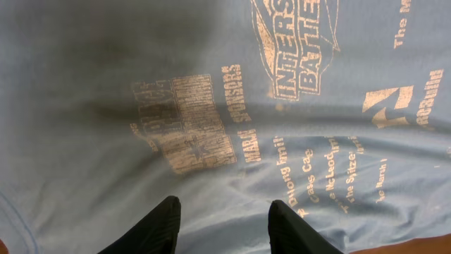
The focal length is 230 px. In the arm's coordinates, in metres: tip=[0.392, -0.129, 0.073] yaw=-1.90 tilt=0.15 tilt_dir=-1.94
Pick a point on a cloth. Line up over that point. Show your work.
Cloth: pixel (211, 106)
Where the gripper would land: (209, 124)
Offset right in the image ≈ 0.001 m
Offset up in the image ≈ 0.014 m
Image right, in the arm's axes = (cos(yaw), sin(yaw)) = (cos(-1.90), sin(-1.90)) = (-0.323, -0.946)
Image up, in the arm's axes = (-sin(yaw), cos(yaw)) = (0.946, -0.323)
Move = offset right * image right + offset up * image up = 0.001 * (-0.323, -0.946) + 0.014 * (0.946, -0.323) = (0.013, -0.005) m
Target = tip + move = (0.392, -0.129) + (0.013, -0.005) = (0.405, -0.134) m
Length of the move = sqrt(0.013^2 + (-0.005)^2) = 0.014 m
Lined up before the move (within 0.02 m)? 0.014 < 0.02, so yes
